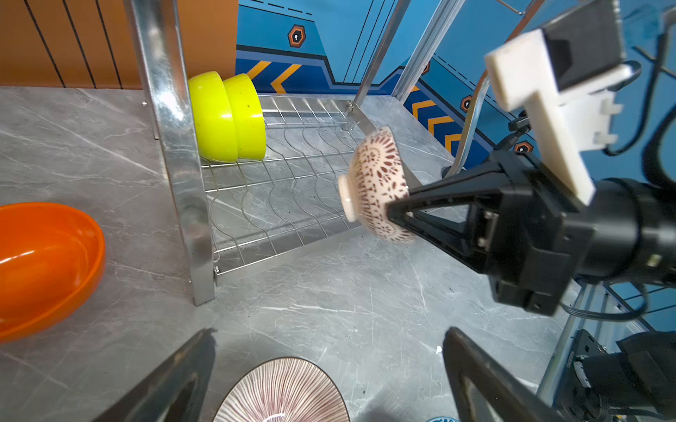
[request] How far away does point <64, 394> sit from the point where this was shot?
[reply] 7.5 inches
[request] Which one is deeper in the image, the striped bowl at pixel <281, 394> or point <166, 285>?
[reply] point <166, 285>
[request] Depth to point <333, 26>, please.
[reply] 22.2 inches
